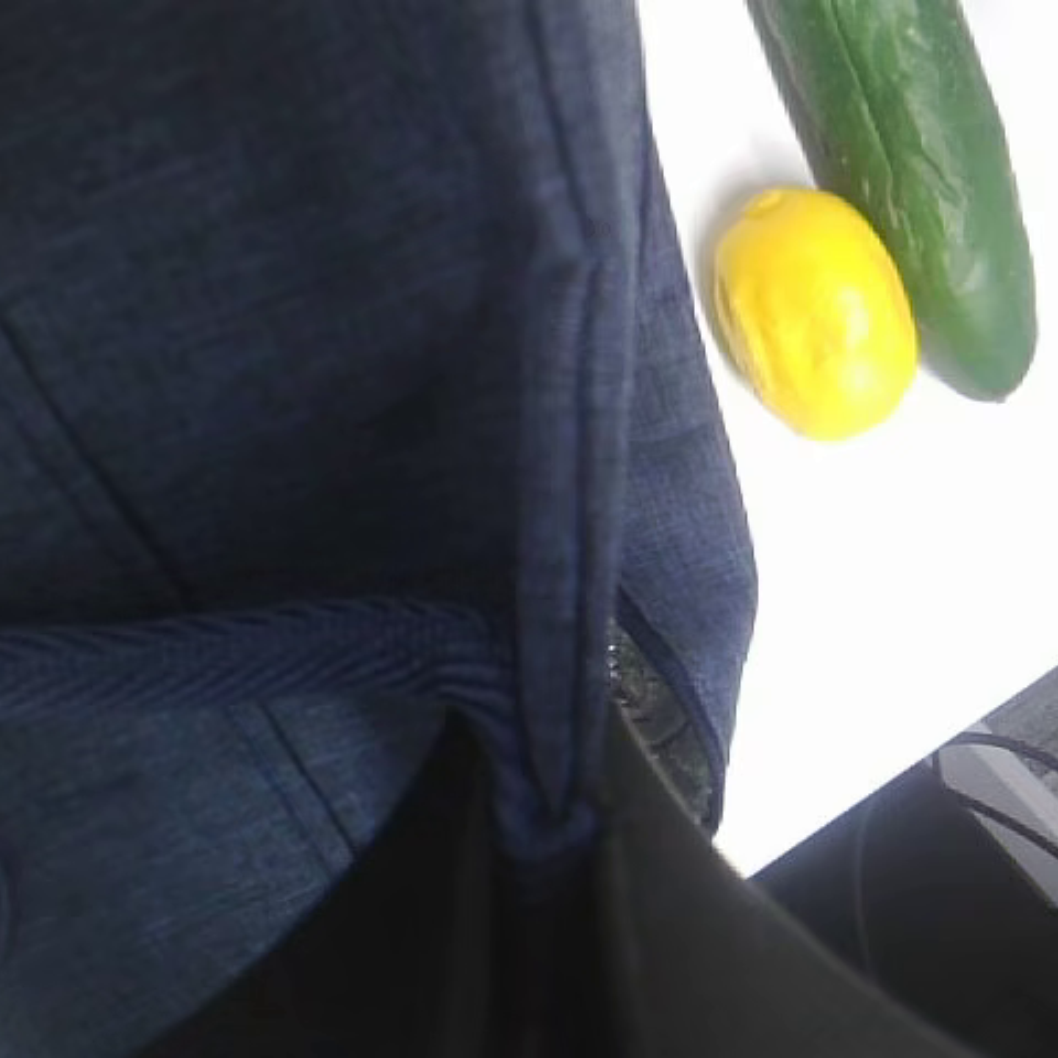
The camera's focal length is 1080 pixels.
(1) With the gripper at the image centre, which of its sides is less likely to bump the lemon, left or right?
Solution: left
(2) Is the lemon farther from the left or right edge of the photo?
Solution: left
